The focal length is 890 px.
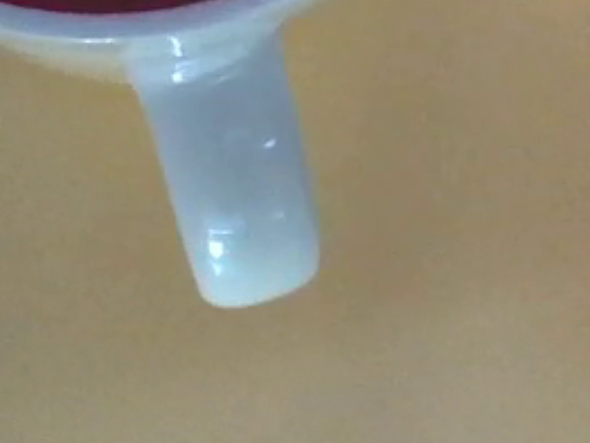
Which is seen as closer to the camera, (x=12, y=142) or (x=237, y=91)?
(x=237, y=91)

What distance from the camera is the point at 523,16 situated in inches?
6.39

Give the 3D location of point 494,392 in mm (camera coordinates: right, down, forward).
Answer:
(37, 32, 167)

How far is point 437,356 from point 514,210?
0.101 feet

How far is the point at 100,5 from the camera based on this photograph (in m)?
0.146

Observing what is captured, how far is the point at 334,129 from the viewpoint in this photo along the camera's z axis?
160 mm

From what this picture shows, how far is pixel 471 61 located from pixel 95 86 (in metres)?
0.068

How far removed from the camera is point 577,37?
16.4 centimetres

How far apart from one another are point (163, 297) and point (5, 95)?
45mm

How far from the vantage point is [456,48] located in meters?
0.161

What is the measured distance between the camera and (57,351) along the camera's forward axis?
0.515 ft

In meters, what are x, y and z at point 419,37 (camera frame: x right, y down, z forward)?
(0.023, -0.034, 0.160)

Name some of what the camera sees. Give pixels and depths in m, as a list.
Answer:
- tray (501, 297): 0.166 m

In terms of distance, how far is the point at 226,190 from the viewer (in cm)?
9.4

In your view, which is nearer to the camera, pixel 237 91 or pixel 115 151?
pixel 237 91

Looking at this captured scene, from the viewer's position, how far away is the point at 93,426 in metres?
0.159

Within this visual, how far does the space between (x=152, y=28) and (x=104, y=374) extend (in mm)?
95

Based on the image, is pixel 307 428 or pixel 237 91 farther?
pixel 307 428
